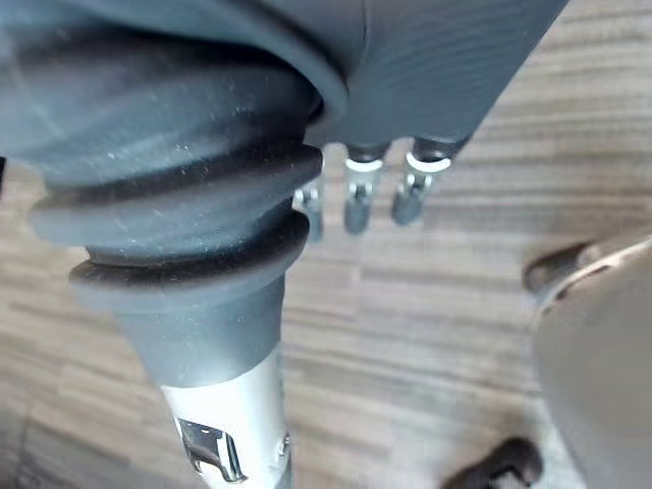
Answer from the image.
Prompt: In three-dimensional space, how far apart are the spot at (615, 160) and the spot at (477, 331)?
A: 0.334 m
B: 0.215 m
C: 0.139 m
Response: A

Prompt: The spot at (78, 445) or the spot at (243, 330), farther from camera?
A: the spot at (78, 445)
B: the spot at (243, 330)
Response: A

Prompt: Who's closer to the camera, the spot at (432, 45) or the spot at (477, 331)?
A: the spot at (432, 45)
B: the spot at (477, 331)
Response: A

Prompt: How far does the spot at (394, 438) lie from the point of view of this shot?
A: 0.541 m
B: 0.292 m
Response: A

